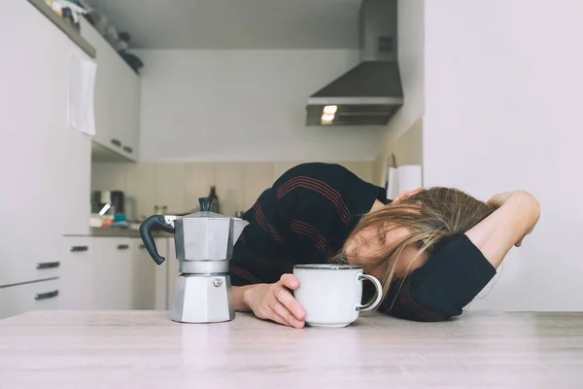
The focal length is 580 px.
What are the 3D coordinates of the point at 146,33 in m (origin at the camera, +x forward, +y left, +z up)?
(3.53, 0.88, 0.98)

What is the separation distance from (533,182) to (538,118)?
216mm

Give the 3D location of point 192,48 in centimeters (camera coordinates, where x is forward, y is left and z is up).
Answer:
(379, 64, 95)

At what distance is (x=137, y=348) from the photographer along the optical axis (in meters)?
0.62

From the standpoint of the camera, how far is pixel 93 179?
148 inches

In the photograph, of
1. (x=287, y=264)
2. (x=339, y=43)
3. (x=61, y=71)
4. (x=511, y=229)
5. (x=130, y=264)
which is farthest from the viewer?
(x=339, y=43)

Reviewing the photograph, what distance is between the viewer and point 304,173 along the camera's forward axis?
1.09 m

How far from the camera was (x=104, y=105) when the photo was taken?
3.06m

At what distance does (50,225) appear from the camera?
217cm

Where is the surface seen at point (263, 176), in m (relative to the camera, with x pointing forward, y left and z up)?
(3.75, 0.18, 0.12)

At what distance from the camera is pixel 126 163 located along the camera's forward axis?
3773 millimetres

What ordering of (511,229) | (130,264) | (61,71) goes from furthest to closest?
(130,264), (61,71), (511,229)

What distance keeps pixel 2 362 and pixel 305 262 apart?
0.67 metres

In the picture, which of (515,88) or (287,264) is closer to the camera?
(287,264)

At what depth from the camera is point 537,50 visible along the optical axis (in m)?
1.95

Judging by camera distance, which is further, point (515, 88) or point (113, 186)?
point (113, 186)

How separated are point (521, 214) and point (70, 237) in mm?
1886

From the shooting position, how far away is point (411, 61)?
8.00 ft

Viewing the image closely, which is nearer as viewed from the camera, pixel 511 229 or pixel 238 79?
pixel 511 229

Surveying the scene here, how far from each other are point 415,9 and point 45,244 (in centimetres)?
168

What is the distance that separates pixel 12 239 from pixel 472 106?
1597 millimetres

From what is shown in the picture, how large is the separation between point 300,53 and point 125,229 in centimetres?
163

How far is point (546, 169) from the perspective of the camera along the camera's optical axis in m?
1.92
